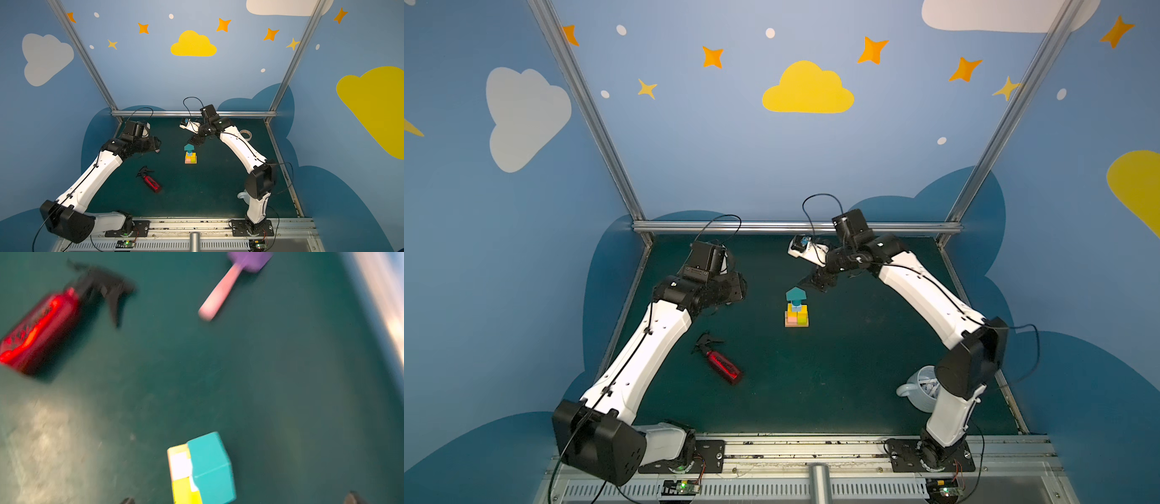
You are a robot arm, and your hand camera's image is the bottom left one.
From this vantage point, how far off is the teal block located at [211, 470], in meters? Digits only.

0.198

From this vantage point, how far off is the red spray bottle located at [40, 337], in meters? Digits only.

0.331

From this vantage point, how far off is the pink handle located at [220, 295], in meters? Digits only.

0.388

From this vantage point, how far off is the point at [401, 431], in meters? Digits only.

0.363

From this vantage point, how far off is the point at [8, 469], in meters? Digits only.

0.321

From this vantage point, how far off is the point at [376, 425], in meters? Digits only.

0.364

